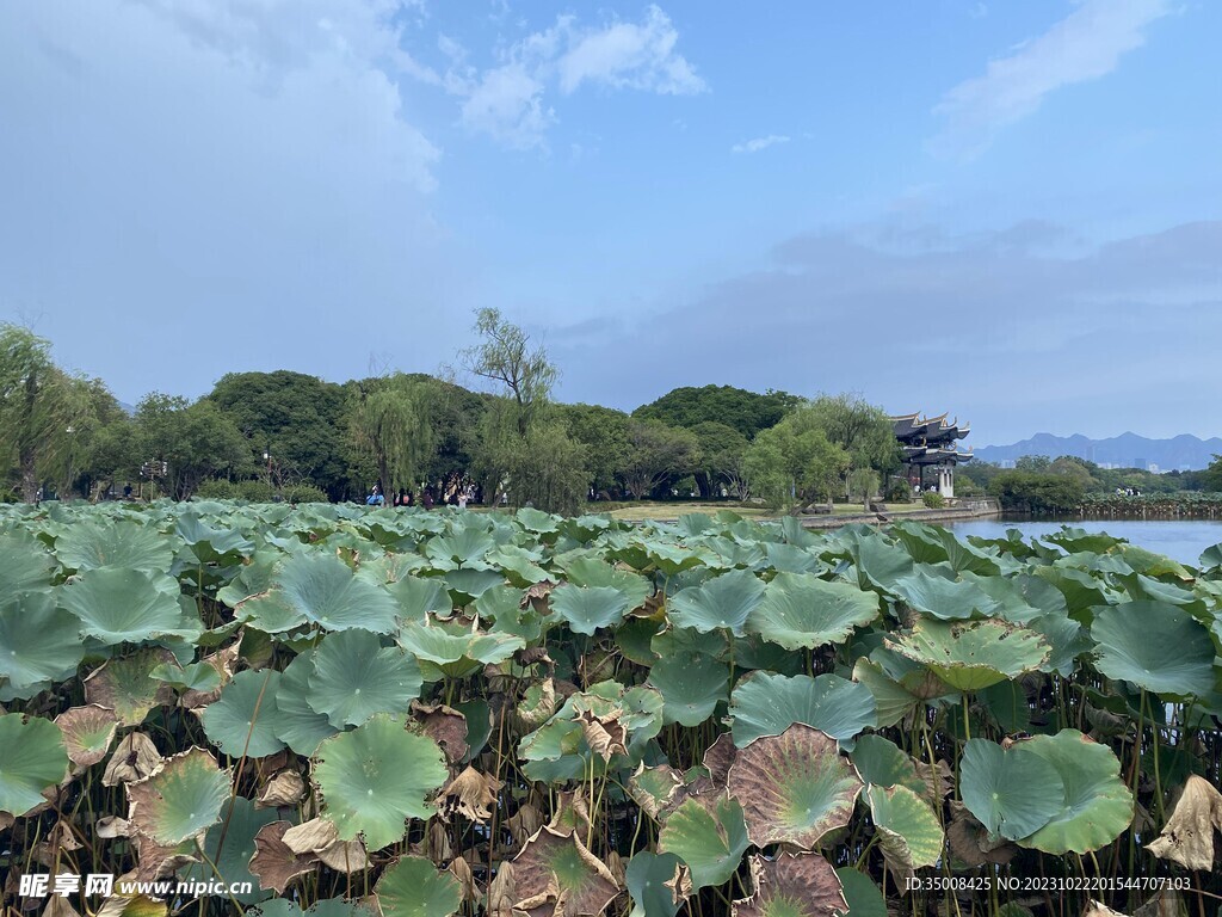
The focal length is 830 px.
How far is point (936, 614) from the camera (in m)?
2.96
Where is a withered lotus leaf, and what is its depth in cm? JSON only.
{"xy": [794, 786], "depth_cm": 237.5}
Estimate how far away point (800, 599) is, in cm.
310.7
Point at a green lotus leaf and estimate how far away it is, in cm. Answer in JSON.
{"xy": [973, 651], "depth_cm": 269.6}
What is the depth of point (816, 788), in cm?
234.9
